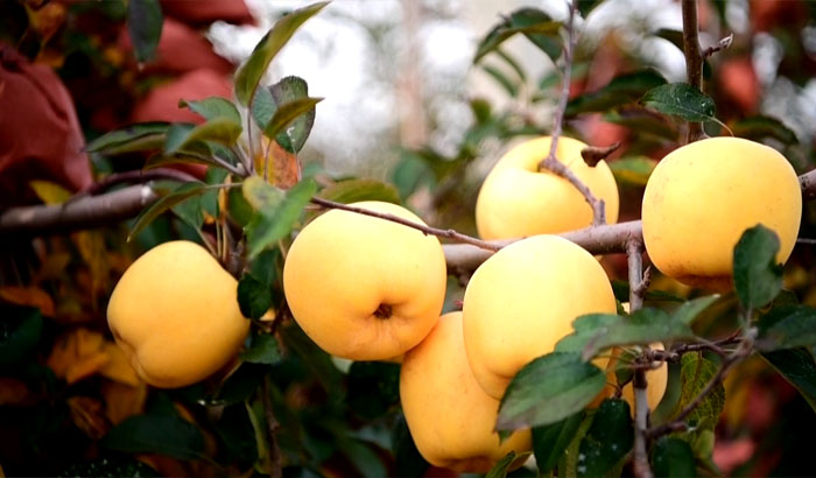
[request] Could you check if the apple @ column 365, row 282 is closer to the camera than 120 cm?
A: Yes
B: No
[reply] A
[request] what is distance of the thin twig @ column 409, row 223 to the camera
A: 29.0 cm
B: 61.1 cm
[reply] B
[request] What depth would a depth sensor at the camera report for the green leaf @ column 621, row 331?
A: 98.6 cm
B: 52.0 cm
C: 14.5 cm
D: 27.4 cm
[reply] B
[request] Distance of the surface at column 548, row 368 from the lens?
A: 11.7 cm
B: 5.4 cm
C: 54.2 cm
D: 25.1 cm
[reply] C
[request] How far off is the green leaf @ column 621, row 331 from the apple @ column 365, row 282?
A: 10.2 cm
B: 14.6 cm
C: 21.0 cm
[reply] B
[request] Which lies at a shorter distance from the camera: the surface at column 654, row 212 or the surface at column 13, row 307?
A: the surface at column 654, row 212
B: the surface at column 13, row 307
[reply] A
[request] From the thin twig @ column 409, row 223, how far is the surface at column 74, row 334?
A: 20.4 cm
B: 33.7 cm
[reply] B
